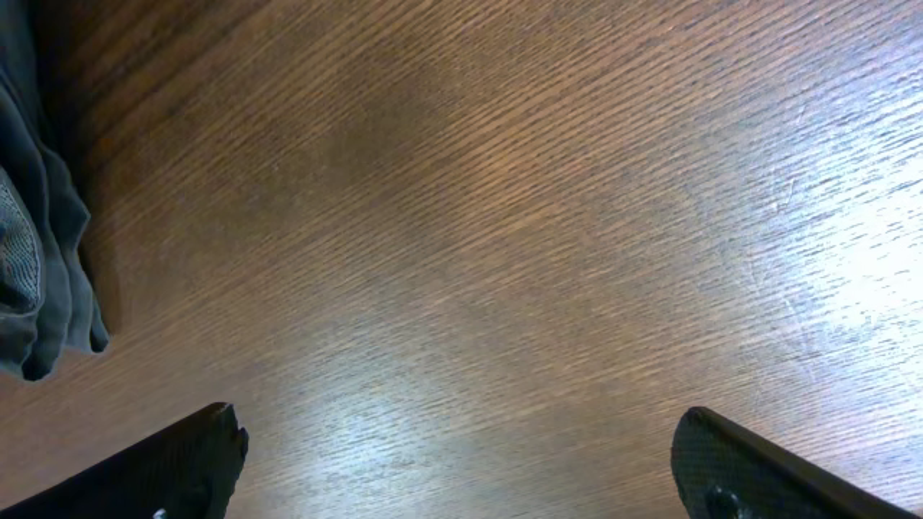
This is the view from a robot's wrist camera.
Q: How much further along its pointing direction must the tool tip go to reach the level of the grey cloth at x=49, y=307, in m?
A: 0.115 meters
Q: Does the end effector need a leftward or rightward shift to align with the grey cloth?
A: left
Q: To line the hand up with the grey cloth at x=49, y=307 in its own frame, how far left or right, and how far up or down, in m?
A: 0.193 meters to the left, then 0.041 meters down
